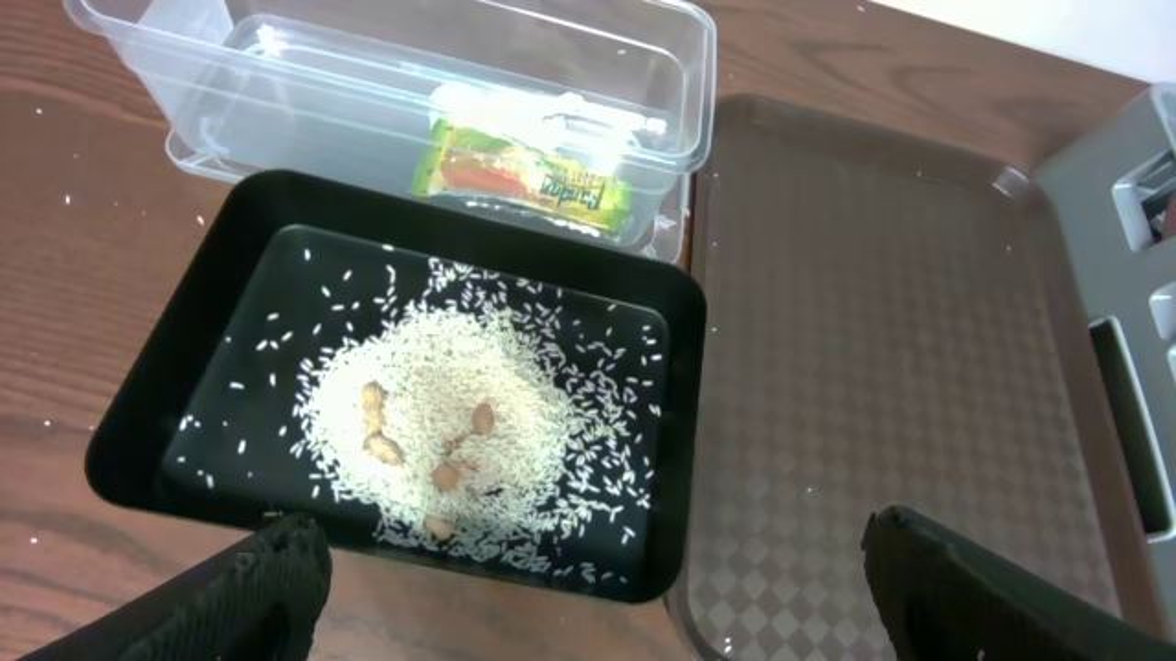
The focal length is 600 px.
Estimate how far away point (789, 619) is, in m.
0.319
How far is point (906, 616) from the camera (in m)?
0.085
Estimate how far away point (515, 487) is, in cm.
32.0
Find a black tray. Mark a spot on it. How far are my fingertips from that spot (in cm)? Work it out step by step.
Where the fingertips would meet: at (586, 543), depth ≈ 9.5 cm
Black tray: at (291, 212), depth ≈ 35.4 cm
Ahead = object depth − fingertip depth = 35.4 − 9.5 = 25.9 cm
Right of the fingertips ≈ -17.9 cm
Down from the fingertips ≈ -10.5 cm
Straight-line distance = √(ahead² + right² + down²) = √(25.9² + (-17.9)² + (-10.5)²) = 33.2 cm
